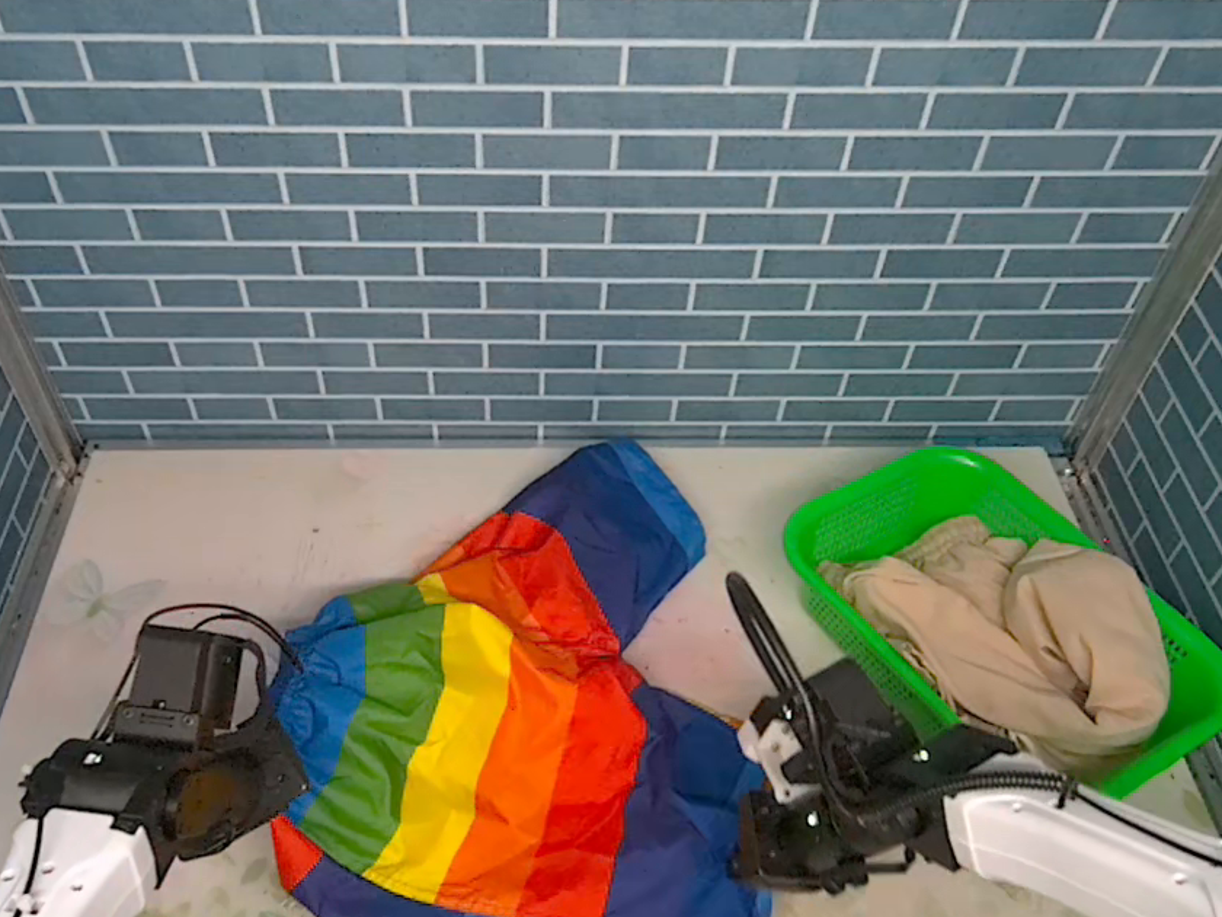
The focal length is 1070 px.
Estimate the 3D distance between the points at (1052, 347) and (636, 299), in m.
0.472
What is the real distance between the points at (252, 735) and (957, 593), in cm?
65.7
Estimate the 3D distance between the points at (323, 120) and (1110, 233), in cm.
77.6
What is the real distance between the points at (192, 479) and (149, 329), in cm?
17.3
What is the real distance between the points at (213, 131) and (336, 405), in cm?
34.7
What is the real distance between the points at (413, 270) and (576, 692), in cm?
47.1
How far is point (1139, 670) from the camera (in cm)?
93.3
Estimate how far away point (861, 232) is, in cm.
106.3
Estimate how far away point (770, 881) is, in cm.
77.7
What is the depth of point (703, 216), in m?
1.050
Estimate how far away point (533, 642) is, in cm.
97.7
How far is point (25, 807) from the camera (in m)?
0.552
